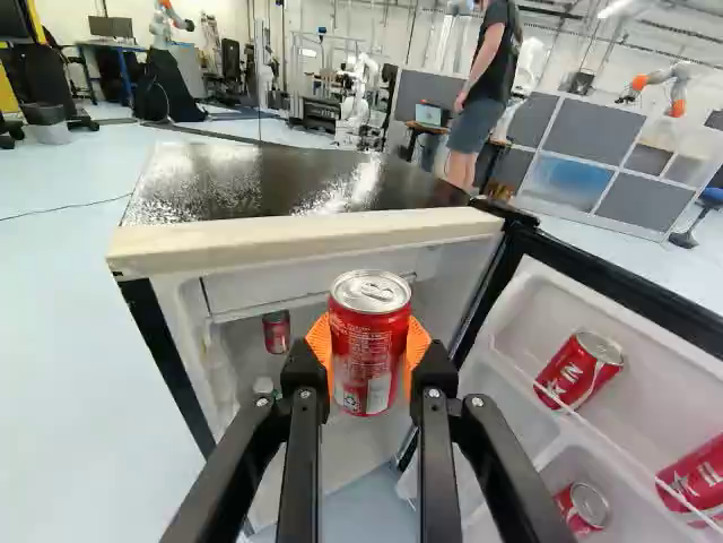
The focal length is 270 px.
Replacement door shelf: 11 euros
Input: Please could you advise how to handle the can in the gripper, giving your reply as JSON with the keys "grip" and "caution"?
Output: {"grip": "hold it firmly but gently around the sides", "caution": "keep it upright and avoid squeezing hard enough to dent it"}
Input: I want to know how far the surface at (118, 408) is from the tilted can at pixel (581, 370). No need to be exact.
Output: 121 cm
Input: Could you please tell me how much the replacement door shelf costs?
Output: 11 euros
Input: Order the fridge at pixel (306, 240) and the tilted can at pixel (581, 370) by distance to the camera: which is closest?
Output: the fridge
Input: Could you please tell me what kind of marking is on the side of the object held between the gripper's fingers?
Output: Small white printed text
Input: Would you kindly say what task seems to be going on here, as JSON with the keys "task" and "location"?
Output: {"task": "moving a drink can into or out of storage", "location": "an open small fridge"}
